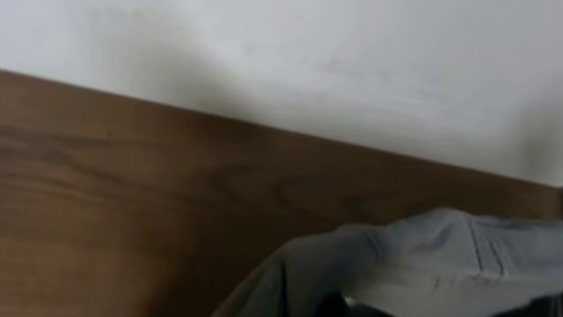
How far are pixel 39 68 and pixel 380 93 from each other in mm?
442

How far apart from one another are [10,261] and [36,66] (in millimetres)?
243

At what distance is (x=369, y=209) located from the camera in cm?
53.0

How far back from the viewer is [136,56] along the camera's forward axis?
17.74 inches

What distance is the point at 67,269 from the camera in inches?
15.31

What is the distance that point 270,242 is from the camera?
465 millimetres

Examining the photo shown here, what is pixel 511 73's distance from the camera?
434 mm

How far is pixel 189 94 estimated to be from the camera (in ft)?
1.651

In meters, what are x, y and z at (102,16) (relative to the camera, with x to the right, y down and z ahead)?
(-0.195, -0.156, 0.403)

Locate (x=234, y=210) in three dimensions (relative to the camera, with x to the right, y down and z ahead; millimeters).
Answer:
(-60, 67, 472)

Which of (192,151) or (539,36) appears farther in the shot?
(192,151)

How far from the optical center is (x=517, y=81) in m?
0.447

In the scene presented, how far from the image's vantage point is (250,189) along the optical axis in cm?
49.3

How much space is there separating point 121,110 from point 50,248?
19.3 centimetres

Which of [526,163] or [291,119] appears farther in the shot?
[526,163]

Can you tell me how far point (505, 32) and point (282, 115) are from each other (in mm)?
293

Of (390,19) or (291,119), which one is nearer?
(390,19)
